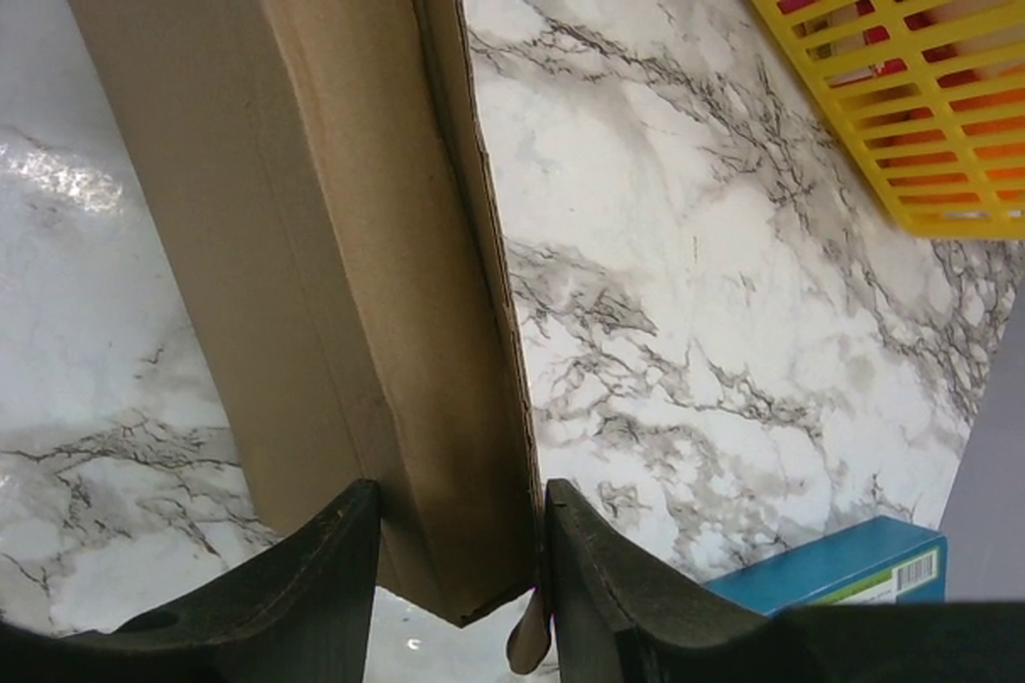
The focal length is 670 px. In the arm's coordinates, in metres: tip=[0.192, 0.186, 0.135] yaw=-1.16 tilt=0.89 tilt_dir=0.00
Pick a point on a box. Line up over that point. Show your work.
Box: at (301, 136)
Spot straight below the gripper: (461, 496)
Error right in the image ≈ -0.036 m
Error up in the image ≈ 0.071 m
Image right, in the arm's axes = (cos(yaw), sin(yaw)) = (cos(-1.16), sin(-1.16)) = (0.399, -0.917)
Image up, in the arm's axes = (-sin(yaw), cos(yaw)) = (0.917, 0.399)
Move = error right × image right + error up × image up = -0.036 × (0.399, -0.917) + 0.071 × (0.917, 0.399) = (0.051, 0.061) m
Goal = tip + move = (0.192, 0.186) + (0.051, 0.061) = (0.243, 0.247) m
Length of the move = √(0.051² + 0.061²) = 0.080 m
Lined up already (within 0.02 m)? 0.080 ≥ 0.02, so no
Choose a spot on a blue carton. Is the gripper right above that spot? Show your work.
Blue carton: at (883, 558)
Spot straight below the gripper: (461, 496)
Error right in the image ≈ 0.300 m
Error up in the image ≈ -0.085 m
Image right, in the arm's axes = (cos(yaw), sin(yaw)) = (cos(-1.16), sin(-1.16)) = (0.399, -0.917)
Image up, in the arm's axes = (-sin(yaw), cos(yaw)) = (0.917, 0.399)
Move = error right × image right + error up × image up = 0.300 × (0.399, -0.917) + (-0.085) × (0.917, 0.399) = (0.042, -0.309) m
Goal = tip + move = (0.192, 0.186) + (0.042, -0.309) = (0.234, -0.123) m
Length of the move = √(0.042² + (-0.309)²) = 0.312 m
Lined up (within 0.02 m)? 0.312 ≥ 0.02, so no
